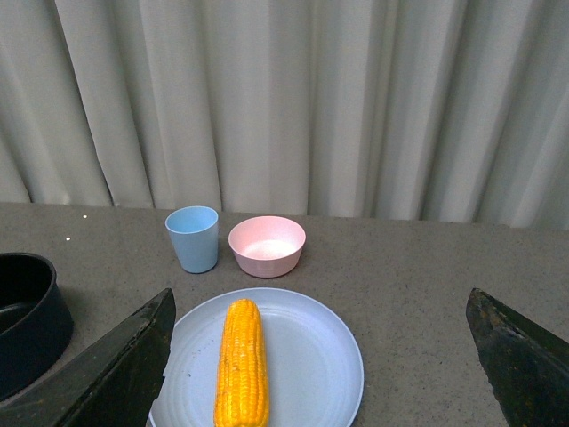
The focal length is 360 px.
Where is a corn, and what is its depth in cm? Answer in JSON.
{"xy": [242, 396], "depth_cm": 31.8}
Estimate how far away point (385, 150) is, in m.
0.659
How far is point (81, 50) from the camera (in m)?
0.545
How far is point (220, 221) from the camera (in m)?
0.678
